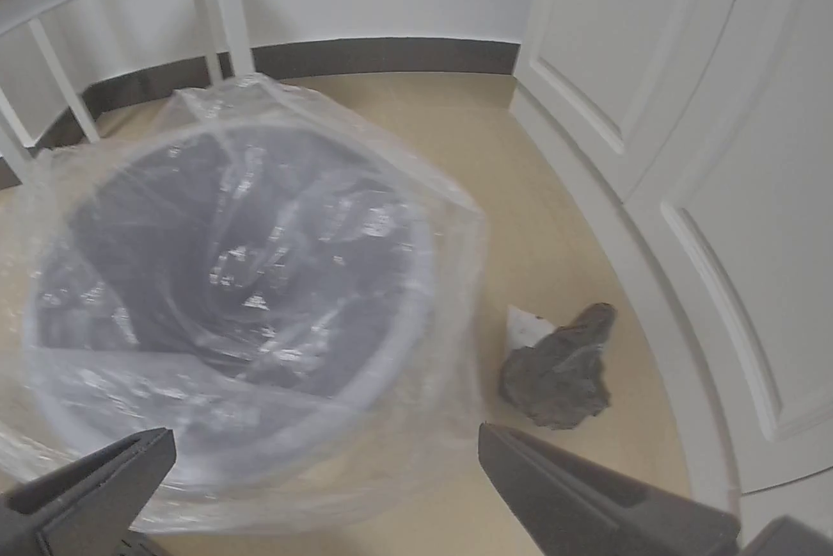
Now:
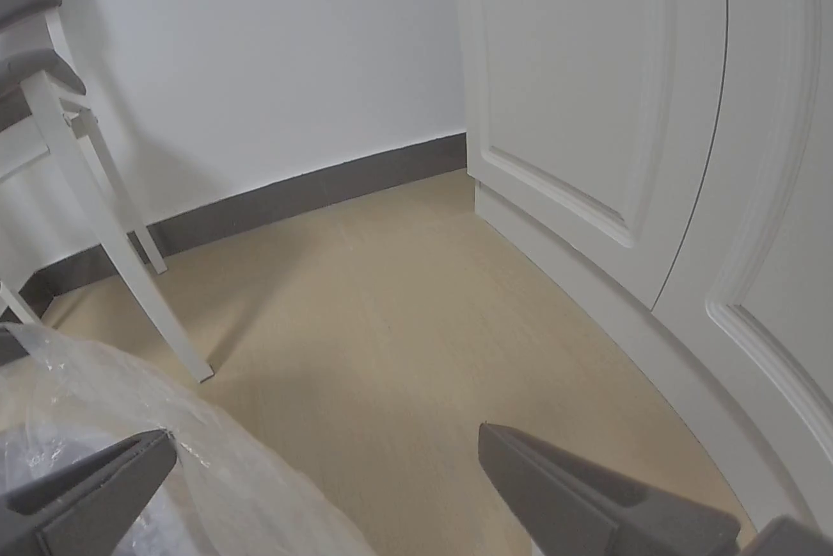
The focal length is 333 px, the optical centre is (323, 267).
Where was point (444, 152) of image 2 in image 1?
[497, 56]
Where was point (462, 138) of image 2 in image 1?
[516, 47]
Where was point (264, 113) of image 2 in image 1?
out of view
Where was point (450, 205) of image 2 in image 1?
[489, 100]
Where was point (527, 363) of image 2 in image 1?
[524, 219]
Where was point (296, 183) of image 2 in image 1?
[360, 45]
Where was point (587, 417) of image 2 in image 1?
[560, 266]
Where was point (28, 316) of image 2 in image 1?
[87, 119]
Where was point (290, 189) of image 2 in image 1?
[354, 49]
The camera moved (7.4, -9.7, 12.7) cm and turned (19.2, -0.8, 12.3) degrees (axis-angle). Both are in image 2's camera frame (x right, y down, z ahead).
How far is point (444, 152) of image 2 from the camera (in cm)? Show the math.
Same point in image 1: (497, 56)
Lens distortion: too large to triangulate
Depth ≈ 75.5 cm
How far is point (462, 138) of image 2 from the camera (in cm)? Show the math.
Same point in image 1: (516, 47)
Lens distortion: too large to triangulate
Depth ≈ 74.4 cm
